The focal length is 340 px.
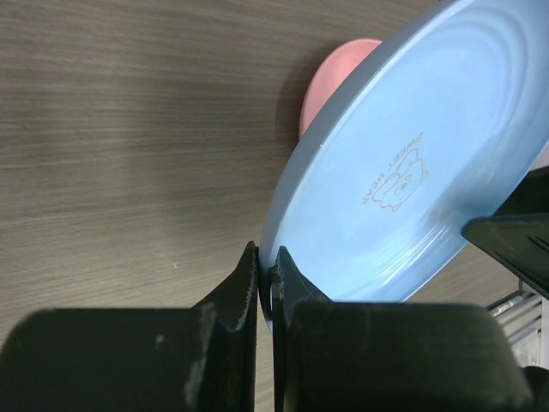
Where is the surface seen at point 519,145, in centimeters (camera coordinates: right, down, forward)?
(14.6, -3.7, 20.0)

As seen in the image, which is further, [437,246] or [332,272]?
[437,246]

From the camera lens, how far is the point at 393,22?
386 mm

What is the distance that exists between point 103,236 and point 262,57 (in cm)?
20.1

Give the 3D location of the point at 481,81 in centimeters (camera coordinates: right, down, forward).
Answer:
(9.9, -6.0, 15.9)

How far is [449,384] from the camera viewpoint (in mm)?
30

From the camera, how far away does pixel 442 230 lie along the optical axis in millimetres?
226

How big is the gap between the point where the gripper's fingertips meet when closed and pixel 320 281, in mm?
50

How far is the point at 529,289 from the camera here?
2.165 feet

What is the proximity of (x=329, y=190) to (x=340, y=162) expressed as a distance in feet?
0.046

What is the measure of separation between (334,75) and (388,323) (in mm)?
325

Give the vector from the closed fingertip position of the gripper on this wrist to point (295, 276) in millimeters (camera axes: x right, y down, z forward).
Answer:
(9, 2, -50)

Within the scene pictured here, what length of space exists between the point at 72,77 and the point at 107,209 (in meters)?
0.092

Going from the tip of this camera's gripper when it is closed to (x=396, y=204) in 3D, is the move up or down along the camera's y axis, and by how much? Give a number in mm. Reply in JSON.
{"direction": "up", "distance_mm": 20}

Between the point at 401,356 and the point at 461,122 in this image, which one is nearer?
the point at 401,356

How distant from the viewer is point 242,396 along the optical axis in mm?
64

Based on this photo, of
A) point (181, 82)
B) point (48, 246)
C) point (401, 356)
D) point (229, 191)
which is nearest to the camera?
point (401, 356)

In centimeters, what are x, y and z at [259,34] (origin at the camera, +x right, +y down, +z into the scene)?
(-1.4, -15.3, 29.7)

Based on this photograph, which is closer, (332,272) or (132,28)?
(332,272)

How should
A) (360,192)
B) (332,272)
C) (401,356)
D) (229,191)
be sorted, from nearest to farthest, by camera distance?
(401,356) → (360,192) → (332,272) → (229,191)

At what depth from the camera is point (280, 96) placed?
313 mm

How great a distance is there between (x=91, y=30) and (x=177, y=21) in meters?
0.063

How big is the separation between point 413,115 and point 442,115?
2.3 centimetres

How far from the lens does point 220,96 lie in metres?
0.282

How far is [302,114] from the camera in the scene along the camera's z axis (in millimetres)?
305

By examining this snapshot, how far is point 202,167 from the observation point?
0.278 meters

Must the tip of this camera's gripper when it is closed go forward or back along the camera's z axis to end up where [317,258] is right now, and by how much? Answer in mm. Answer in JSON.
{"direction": "forward", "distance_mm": 25}
